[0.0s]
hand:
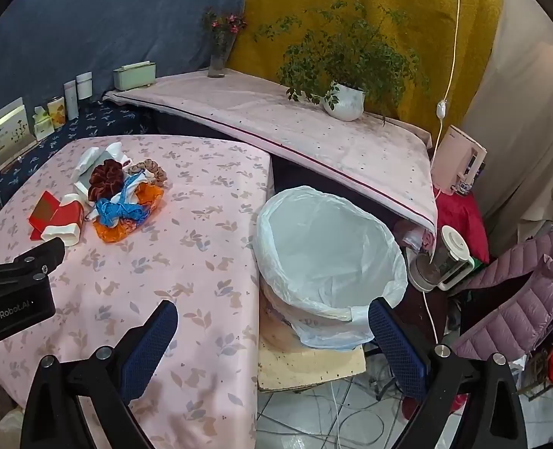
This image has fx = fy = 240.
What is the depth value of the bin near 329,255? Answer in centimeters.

51.4

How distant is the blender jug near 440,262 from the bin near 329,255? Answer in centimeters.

44.6

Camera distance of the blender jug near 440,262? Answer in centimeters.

63.9

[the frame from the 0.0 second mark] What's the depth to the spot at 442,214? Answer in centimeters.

69.3

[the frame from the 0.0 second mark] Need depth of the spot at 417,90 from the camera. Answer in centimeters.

75.5

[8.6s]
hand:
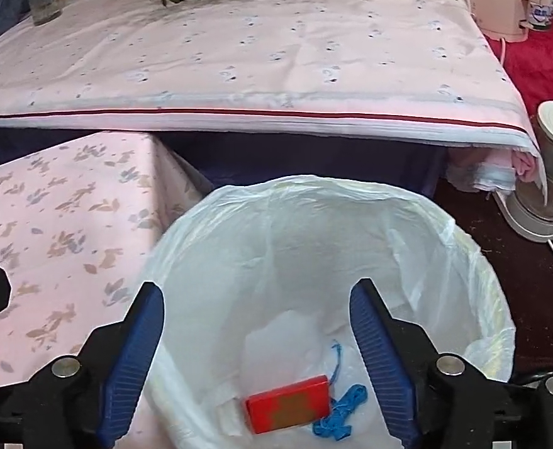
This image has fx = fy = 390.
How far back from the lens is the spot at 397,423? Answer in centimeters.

7.7

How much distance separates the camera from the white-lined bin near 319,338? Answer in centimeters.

46.9

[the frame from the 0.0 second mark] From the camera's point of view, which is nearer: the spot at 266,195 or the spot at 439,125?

spot at 266,195

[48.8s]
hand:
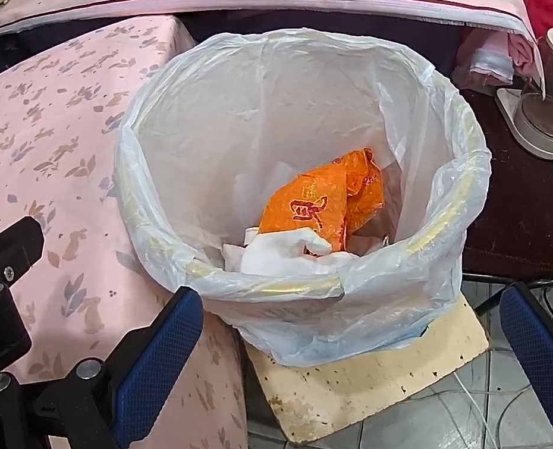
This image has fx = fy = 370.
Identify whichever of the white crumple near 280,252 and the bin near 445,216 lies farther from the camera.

white crumple

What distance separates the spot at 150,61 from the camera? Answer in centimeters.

35.3

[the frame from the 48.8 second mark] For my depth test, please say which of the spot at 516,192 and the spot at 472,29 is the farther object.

spot at 516,192

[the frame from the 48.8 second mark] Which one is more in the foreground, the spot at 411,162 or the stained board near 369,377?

spot at 411,162

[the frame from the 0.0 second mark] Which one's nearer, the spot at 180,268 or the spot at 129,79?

spot at 180,268

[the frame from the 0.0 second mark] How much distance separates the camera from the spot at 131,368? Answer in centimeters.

5.9

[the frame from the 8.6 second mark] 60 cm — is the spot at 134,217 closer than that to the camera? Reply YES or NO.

YES

